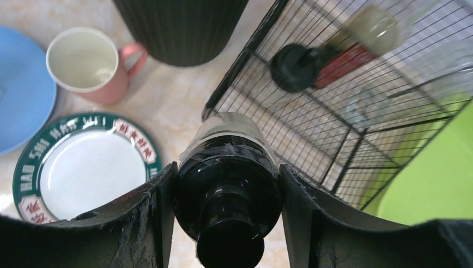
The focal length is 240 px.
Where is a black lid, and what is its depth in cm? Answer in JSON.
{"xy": [296, 62], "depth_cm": 30.5}
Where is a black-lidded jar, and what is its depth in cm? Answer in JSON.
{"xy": [227, 188], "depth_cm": 11.1}
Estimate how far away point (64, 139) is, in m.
0.360
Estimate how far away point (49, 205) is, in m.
0.345
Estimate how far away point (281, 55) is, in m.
0.305
